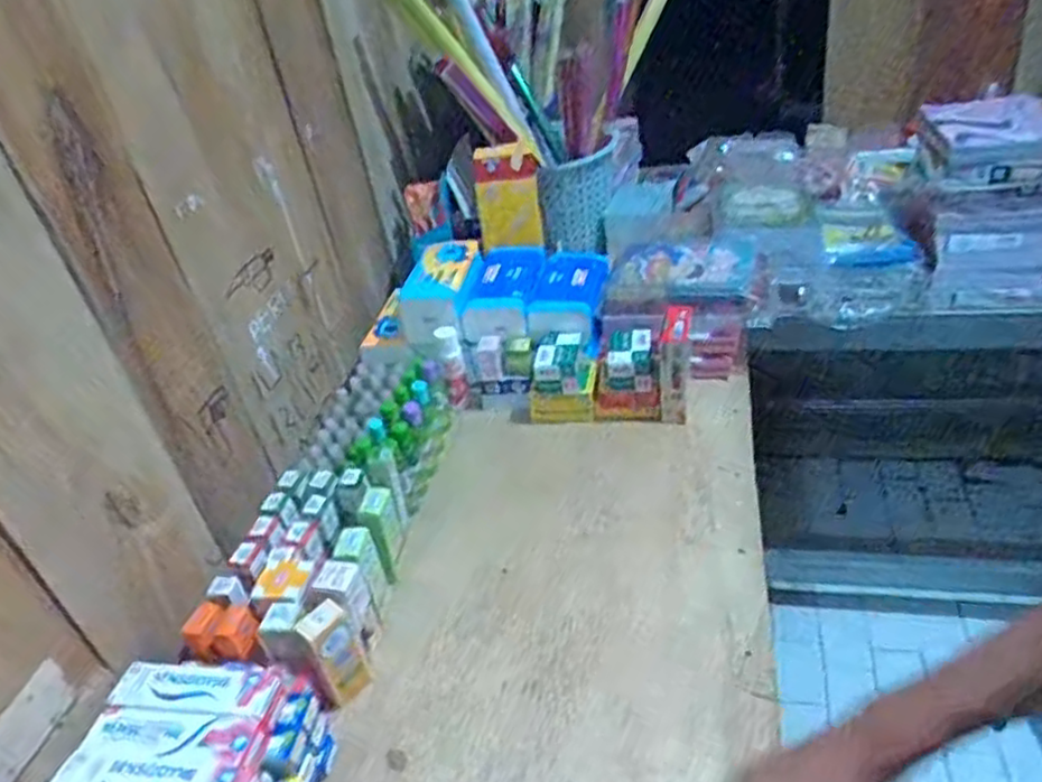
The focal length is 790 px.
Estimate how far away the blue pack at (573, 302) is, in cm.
123.9
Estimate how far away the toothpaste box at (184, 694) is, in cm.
74.0
